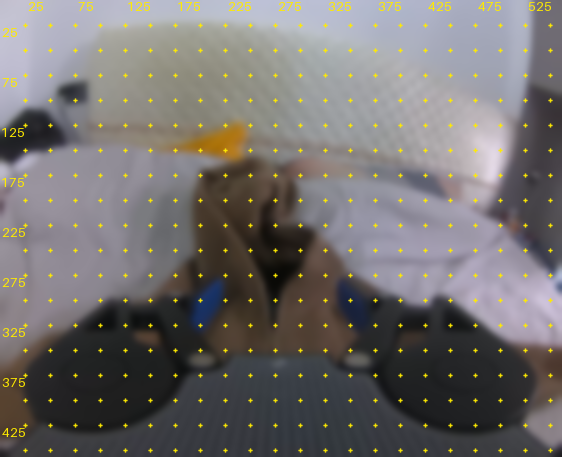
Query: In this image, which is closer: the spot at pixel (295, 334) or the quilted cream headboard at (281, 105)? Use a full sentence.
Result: Measured from the camera, the closer of the spot at pixel (295, 334) and the quilted cream headboard at (281, 105) is the spot at pixel (295, 334).
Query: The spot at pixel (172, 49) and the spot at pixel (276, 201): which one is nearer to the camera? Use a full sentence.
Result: Looking at the spot at pixel (172, 49) and the spot at pixel (276, 201), the camera sits closer to the spot at pixel (276, 201).
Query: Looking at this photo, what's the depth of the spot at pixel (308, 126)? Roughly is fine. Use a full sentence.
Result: In camera coordinates, the spot at pixel (308, 126) has a depth of 31 inches.
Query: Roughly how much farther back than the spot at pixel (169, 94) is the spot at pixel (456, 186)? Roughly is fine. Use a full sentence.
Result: From the viewpoint, the spot at pixel (456, 186) is farther than the spot at pixel (169, 94) by approximately 7 inches.
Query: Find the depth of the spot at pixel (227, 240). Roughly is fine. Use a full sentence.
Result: In this image, the depth of the spot at pixel (227, 240) is roughly 15 inches.
